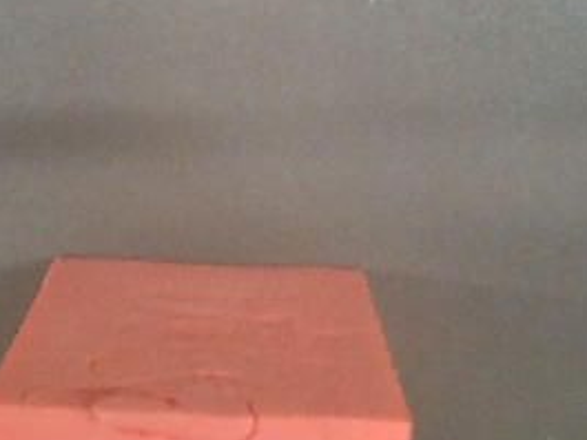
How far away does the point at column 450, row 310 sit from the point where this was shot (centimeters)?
17.6 cm
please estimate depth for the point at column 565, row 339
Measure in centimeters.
17.9 cm
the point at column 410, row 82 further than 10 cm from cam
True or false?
true
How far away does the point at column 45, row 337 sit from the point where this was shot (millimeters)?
137 mm
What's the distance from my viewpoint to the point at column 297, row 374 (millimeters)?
134 mm
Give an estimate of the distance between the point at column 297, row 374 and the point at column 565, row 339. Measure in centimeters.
7.1 cm
